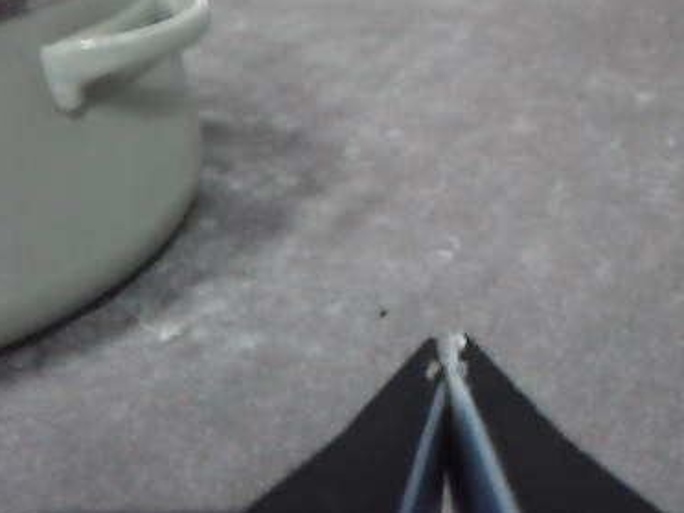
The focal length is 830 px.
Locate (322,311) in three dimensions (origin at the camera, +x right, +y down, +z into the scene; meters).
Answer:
(-0.008, 0.023, 0.356)

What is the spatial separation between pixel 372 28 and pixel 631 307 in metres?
0.384

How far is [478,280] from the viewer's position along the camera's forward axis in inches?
14.22

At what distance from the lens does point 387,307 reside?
353 millimetres

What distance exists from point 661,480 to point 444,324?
4.23 inches

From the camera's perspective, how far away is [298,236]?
408mm

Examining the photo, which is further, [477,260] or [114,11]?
[477,260]

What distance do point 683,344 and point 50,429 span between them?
23.6 centimetres

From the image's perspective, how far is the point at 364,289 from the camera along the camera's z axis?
36.6 centimetres

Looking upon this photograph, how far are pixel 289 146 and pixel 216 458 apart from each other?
23.3 centimetres

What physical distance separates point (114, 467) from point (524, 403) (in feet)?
0.744

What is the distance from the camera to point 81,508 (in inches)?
11.34

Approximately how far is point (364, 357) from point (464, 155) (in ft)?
0.560

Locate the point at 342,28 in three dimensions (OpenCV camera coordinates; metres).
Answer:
(0.000, -0.181, 0.650)

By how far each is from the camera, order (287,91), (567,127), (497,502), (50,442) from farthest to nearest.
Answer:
1. (287,91)
2. (567,127)
3. (50,442)
4. (497,502)

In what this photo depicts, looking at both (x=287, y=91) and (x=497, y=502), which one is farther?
(x=287, y=91)

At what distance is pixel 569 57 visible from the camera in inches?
21.98

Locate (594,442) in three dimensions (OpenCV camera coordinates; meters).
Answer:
(0.086, 0.064, 0.280)

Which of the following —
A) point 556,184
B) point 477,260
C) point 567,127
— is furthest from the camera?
point 567,127

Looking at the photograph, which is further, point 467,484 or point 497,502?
point 467,484

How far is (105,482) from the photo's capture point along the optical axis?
29.6 centimetres

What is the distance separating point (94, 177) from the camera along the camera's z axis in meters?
0.328

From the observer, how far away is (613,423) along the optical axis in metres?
0.285
